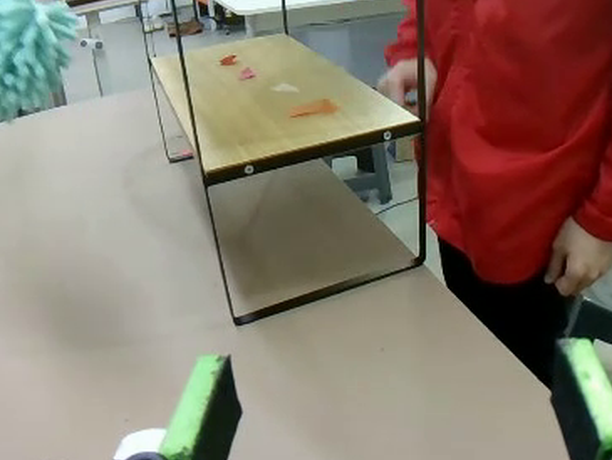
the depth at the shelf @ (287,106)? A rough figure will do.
Maybe 591 mm.
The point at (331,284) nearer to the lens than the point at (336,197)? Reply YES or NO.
YES.
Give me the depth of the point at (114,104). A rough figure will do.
That's 1145 mm.
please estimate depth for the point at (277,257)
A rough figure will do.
Around 655 mm.
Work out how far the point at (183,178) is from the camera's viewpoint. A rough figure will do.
841 mm from the camera.
